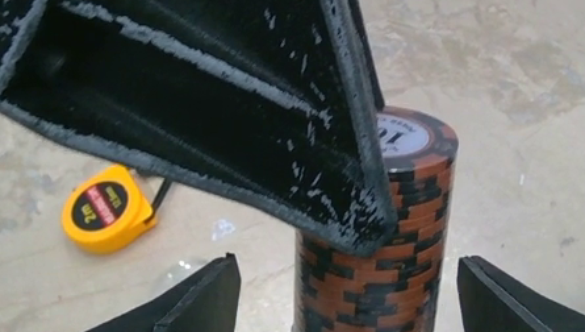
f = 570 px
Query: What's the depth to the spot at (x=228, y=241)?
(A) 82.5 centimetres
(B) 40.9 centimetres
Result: (B) 40.9 centimetres
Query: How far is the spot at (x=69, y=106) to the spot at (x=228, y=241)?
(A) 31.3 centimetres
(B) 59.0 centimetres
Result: (A) 31.3 centimetres
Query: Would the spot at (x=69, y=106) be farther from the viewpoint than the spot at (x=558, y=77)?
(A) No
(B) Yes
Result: (A) No
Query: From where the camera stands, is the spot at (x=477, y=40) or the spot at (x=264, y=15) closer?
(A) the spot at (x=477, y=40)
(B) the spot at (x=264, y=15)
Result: (B) the spot at (x=264, y=15)
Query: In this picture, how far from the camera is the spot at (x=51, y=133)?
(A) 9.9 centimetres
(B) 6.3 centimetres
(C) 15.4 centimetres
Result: (A) 9.9 centimetres
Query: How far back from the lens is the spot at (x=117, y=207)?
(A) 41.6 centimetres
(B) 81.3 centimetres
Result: (A) 41.6 centimetres
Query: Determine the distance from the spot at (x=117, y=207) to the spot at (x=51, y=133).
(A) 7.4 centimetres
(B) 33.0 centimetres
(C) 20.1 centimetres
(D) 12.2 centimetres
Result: (B) 33.0 centimetres
